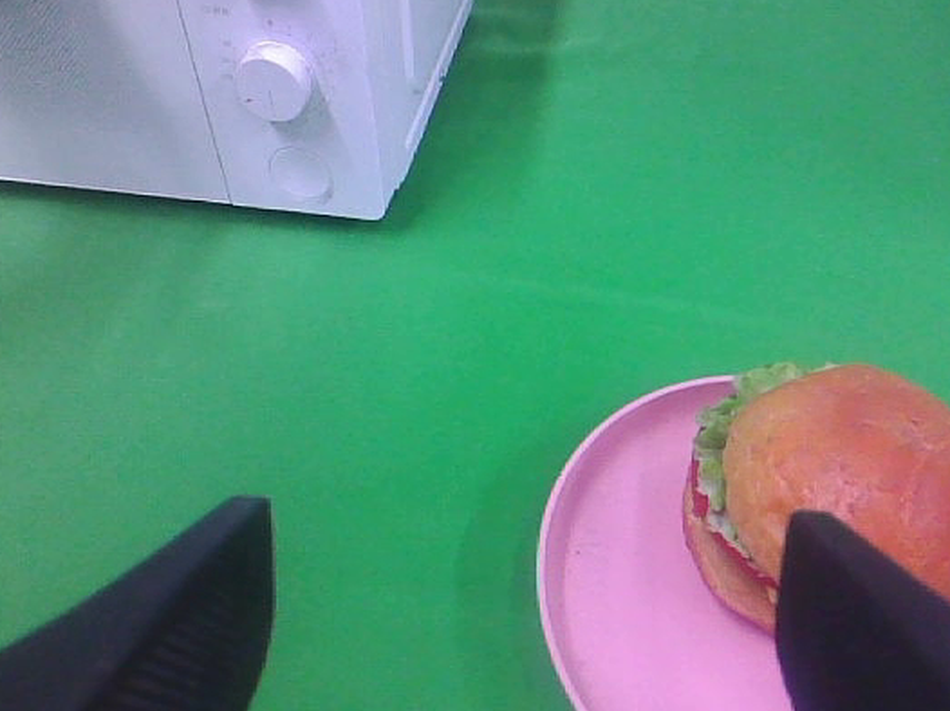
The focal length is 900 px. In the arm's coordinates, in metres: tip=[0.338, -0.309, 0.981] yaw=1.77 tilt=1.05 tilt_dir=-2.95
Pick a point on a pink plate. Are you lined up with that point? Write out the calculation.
Pink plate: at (625, 636)
Where the gripper would land if lowered vertically: below the picture
Gap right in the picture ≈ 0.048 m
Gap up in the picture ≈ 0.082 m
Picture right, in the arm's axes = (cos(yaw), sin(yaw)) = (cos(1.77), sin(1.77)) = (-0.198, 0.980)
Picture up, in the arm's axes = (-sin(yaw), cos(yaw)) = (-0.980, -0.198)
Move = gap right × picture right + gap up × picture up = 0.048 × (-0.198, 0.980) + 0.082 × (-0.980, -0.198) = (-0.090, 0.031) m
Target = tip + move = (0.338, -0.309) + (-0.090, 0.031) = (0.248, -0.278) m
Length of the move = √((-0.090)² + 0.031²) = 0.095 m
Lined up (within 0.02 m)? 0.095 ≥ 0.02, so no
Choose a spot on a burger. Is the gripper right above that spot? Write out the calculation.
Burger: at (853, 484)
Where the gripper would land if lowered vertically: below the picture
Gap right in the picture ≈ 0.115 m
Gap up in the picture ≈ 0.101 m
Picture right, in the arm's axes = (cos(yaw), sin(yaw)) = (cos(1.77), sin(1.77)) = (-0.198, 0.980)
Picture up, in the arm's axes = (-sin(yaw), cos(yaw)) = (-0.980, -0.198)
Move = gap right × picture right + gap up × picture up = 0.115 × (-0.198, 0.980) + 0.101 × (-0.980, -0.198) = (-0.122, 0.093) m
Target = tip + move = (0.338, -0.309) + (-0.122, 0.093) = (0.216, -0.216) m
Length of the move = √((-0.122)² + 0.093²) = 0.153 m
Lined up (within 0.02 m)? 0.153 ≥ 0.02, so no
